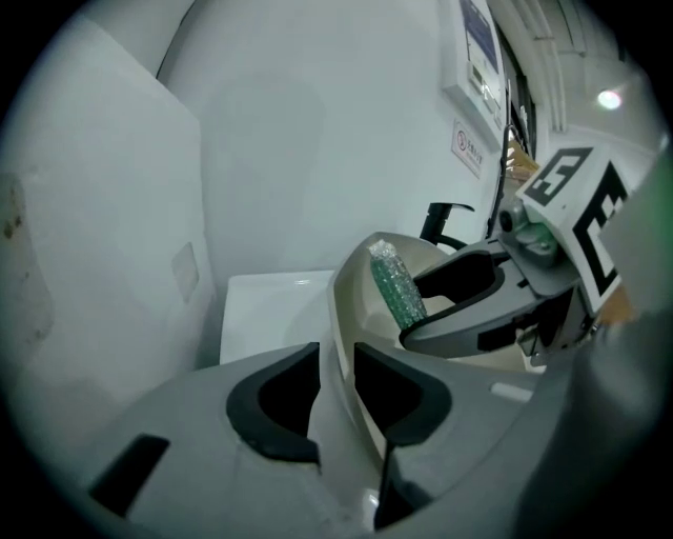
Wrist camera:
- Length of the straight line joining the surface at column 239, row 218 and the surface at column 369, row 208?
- 0.243 metres
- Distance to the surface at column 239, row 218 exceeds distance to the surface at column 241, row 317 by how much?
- 0.046 metres
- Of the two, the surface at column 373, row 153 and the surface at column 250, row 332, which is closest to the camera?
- The surface at column 250, row 332
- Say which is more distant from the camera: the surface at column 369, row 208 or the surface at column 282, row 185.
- The surface at column 369, row 208
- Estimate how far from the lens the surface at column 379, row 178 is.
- 0.294 metres
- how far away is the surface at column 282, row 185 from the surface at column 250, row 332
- 0.216 metres
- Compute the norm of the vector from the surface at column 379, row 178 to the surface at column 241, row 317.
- 0.339 metres
